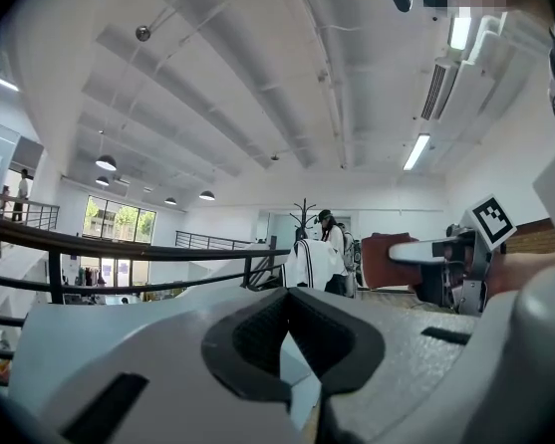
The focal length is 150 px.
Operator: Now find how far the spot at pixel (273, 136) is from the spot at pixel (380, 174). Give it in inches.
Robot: 127.0 in.
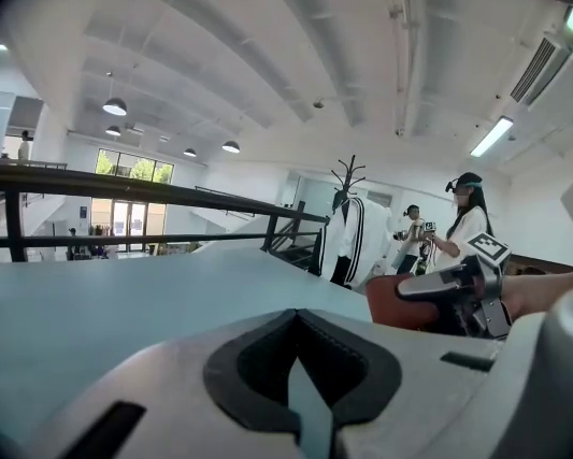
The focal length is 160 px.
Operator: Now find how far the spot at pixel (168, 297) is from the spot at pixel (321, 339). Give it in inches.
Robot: 17.5 in.
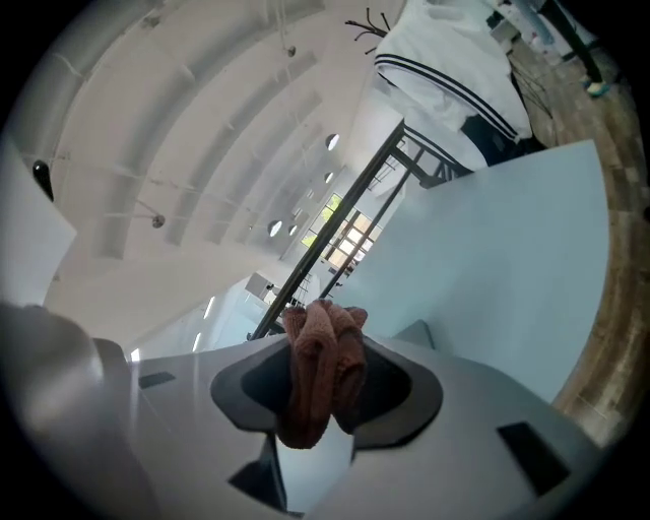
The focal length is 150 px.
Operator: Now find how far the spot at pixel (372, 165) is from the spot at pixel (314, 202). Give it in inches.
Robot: 250.8 in.
